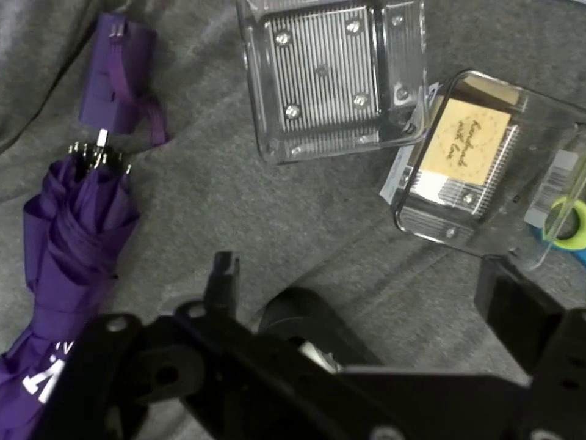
Input: Where along the depth axis is the black tape dispenser at [309, 323], counting from the camera?
Output: From where the picture was taken, the black tape dispenser at [309, 323] is about 33.5 cm away.
Input: Where along the depth axis is the purple umbrella at [71, 263], counting from the camera?
Output: From where the picture was taken, the purple umbrella at [71, 263] is about 30.8 cm away.
Input: Where along the depth axis is pixel [237, 231], counting from the camera?
Output: From where the picture was taken, pixel [237, 231] is about 37.0 cm away.
Input: Where along the depth axis is pixel [456, 233], counting from the camera?
Output: From where the picture was taken, pixel [456, 233] is about 37.7 cm away.
Input: Where along the depth axis is pixel [93, 90], counting from the camera?
Output: From where the picture was taken, pixel [93, 90] is about 30.0 cm away.
Input: Where along the depth axis is pixel [557, 209], counting from the camera?
Output: From where the picture was taken, pixel [557, 209] is about 34.6 cm away.
Input: how far away is pixel [252, 252] from the camera in this shot
Output: Pixel [252, 252] has a depth from the camera of 37.6 cm.
